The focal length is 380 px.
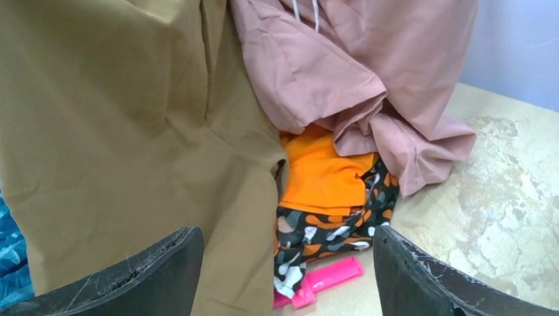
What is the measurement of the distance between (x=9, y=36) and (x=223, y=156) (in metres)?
0.241

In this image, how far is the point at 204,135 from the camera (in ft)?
1.431

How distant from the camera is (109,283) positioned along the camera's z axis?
0.292 feet

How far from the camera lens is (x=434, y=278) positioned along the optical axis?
0.287 feet

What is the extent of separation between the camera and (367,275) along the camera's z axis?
0.438 meters

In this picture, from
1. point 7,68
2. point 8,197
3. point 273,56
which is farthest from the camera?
point 273,56

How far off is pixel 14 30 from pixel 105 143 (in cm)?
9.9

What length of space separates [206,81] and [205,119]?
49mm

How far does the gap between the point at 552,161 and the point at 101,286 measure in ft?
2.086

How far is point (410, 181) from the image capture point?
1.597ft

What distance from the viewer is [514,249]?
43.5 centimetres

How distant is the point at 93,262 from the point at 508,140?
598 mm

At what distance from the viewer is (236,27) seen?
0.485 metres

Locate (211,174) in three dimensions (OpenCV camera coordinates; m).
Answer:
(-0.074, 0.019, 0.429)

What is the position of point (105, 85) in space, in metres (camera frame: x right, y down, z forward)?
(-0.126, -0.052, 0.290)

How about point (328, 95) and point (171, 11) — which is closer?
point (171, 11)

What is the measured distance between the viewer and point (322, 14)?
51.5cm

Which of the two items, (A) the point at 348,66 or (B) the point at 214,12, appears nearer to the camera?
(B) the point at 214,12

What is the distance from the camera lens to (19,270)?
1.418 feet

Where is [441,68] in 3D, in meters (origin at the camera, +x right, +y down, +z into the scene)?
(0.196, -0.108, 0.454)

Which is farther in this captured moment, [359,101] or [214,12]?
[359,101]

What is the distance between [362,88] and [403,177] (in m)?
0.127

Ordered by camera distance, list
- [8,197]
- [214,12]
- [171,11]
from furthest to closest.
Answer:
[214,12] > [171,11] > [8,197]
